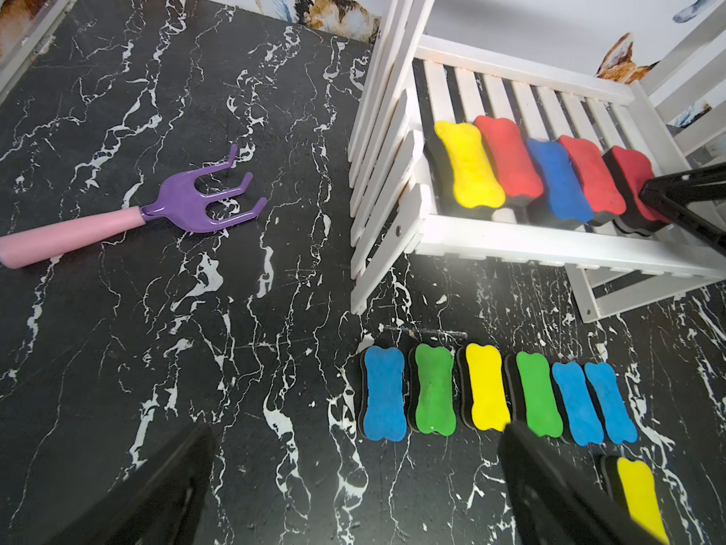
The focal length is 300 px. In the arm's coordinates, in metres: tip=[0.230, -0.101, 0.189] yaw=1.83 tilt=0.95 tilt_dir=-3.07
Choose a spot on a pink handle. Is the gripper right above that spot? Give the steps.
Pink handle: pixel (22, 248)
Going straight down, the gripper lands at: (306, 432)
Gap right in the image: about -0.237 m
Gap up in the image: about 0.125 m
Image right, in the arm's axes = (cos(yaw), sin(yaw)) = (cos(1.83), sin(1.83)) = (-0.256, 0.967)
Image up, in the arm's axes = (-sin(yaw), cos(yaw)) = (-0.967, -0.256)
Move = gap right * image right + gap up * image up = -0.237 * (-0.256, 0.967) + 0.125 * (-0.967, -0.256) = (-0.060, -0.261) m
Goal = tip + move = (0.230, -0.101) + (-0.060, -0.261) = (0.170, -0.362) m
Distance to move = sqrt((-0.060)^2 + (-0.261)^2) = 0.268 m
Lined up (within 0.02 m)? 0.268 >= 0.02, so no
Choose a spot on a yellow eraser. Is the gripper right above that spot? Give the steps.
Yellow eraser: pixel (478, 190)
Going straight down, the gripper lands at: (306, 432)
Gap right in the image: about 0.087 m
Gap up in the image: about 0.131 m
Image right, in the arm's axes = (cos(yaw), sin(yaw)) = (cos(1.83), sin(1.83)) = (-0.256, 0.967)
Image up, in the arm's axes = (-sin(yaw), cos(yaw)) = (-0.967, -0.256)
Move = gap right * image right + gap up * image up = 0.087 * (-0.256, 0.967) + 0.131 * (-0.967, -0.256) = (-0.149, 0.051) m
Goal = tip + move = (0.230, -0.101) + (-0.149, 0.051) = (0.081, -0.050) m
Distance to move = sqrt((-0.149)^2 + 0.051^2) = 0.157 m
Lined up (within 0.02 m)? 0.157 >= 0.02, so no
